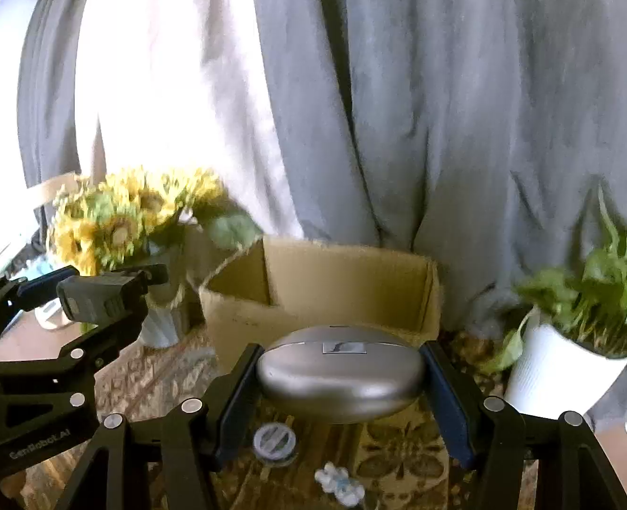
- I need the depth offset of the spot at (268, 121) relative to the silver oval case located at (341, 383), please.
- 13.3 in
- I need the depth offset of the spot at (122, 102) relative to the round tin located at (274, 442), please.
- 5.2 in
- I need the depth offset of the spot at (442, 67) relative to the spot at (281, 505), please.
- 2.9 in
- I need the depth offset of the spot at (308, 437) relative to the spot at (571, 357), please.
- 4.1 in
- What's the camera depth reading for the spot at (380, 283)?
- 14.1 in
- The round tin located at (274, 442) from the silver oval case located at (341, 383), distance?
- 8.9 in
